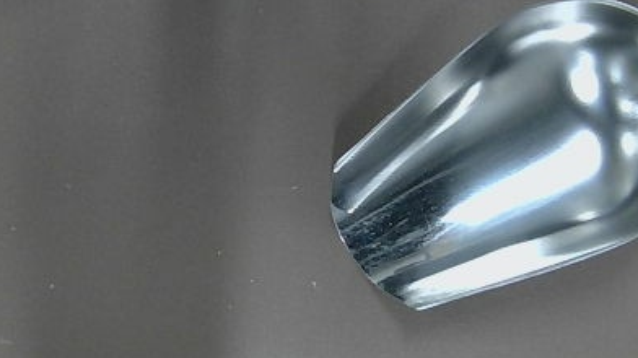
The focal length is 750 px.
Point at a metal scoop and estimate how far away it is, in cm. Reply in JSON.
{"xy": [531, 148], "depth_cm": 30.1}
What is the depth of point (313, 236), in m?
0.324
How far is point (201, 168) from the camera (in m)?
0.324
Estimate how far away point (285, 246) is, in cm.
32.5
